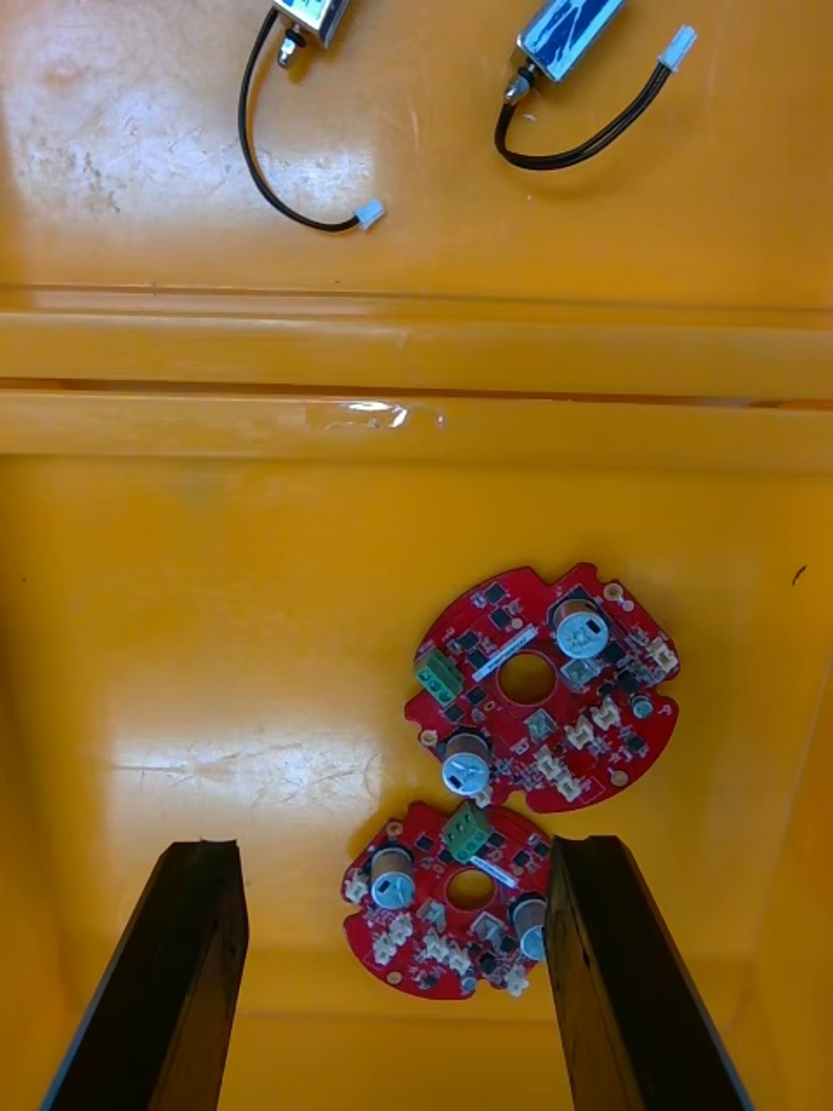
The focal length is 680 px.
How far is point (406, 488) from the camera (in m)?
0.224
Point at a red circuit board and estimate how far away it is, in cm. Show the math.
Position in the image: (589, 735)
Opposite edges: (460, 599), (633, 782)
Apparent size = sqrt((633 - 460)^2 + (782 - 599)^2) = 252 px
Physical size: about 9.1 cm
Distance from the camera = focal length * physical size / apparent size = 680 * 9.1 / 252 = 24.6 cm
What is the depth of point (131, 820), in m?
0.274
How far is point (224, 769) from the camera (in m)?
0.264
